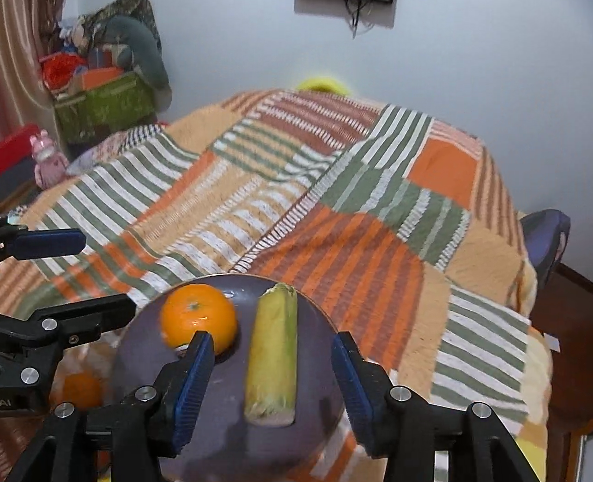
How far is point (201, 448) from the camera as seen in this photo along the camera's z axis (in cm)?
15.6

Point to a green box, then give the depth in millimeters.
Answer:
(108, 107), 1097 millimeters

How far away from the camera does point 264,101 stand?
19.74 inches

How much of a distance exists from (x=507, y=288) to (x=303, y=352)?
0.341 meters

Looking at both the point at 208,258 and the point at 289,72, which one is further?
the point at 289,72

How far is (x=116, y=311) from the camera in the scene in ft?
0.364

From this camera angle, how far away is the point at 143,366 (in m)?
0.197

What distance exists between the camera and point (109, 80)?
3.426ft

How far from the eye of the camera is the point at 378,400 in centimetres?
7.4

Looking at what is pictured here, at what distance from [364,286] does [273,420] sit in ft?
0.522

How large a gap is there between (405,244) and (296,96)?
37.4 cm

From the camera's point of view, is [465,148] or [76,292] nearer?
[76,292]

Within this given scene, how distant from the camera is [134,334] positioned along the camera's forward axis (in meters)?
0.213

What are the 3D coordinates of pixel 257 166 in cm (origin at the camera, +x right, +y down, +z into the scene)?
(-5.9, -11.6, 43.0)

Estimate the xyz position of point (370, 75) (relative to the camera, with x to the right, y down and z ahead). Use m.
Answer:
(0.328, -0.711, 1.051)

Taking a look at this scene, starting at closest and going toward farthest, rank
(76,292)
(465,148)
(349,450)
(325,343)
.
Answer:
1. (349,450)
2. (325,343)
3. (76,292)
4. (465,148)

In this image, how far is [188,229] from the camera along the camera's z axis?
33.6 cm

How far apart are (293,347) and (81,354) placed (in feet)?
0.661
